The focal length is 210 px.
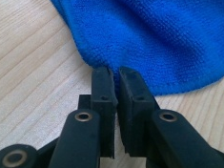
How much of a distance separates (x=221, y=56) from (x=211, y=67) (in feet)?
0.034

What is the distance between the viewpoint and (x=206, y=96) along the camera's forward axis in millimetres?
120

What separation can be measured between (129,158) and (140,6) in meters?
0.079

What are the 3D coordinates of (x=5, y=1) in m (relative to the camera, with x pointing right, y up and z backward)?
(-0.077, 0.059, -0.139)

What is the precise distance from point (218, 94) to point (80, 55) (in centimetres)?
8.1

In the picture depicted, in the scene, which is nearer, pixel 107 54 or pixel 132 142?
pixel 132 142

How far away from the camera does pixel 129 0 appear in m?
0.116

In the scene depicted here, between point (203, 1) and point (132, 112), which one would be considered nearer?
point (132, 112)

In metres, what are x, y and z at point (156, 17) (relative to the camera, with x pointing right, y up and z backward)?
(0.023, 0.034, -0.107)

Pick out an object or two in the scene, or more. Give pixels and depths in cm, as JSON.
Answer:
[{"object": "cloth", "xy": [177, 15], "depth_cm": 10.7}]

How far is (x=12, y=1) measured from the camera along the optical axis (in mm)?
140

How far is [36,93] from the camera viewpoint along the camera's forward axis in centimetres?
11.2

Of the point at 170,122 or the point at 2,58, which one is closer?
the point at 170,122

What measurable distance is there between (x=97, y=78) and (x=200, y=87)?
0.055 meters

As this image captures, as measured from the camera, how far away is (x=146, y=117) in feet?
0.250

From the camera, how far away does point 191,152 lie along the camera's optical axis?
5.7cm

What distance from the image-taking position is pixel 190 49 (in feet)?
0.337

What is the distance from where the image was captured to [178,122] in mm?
68
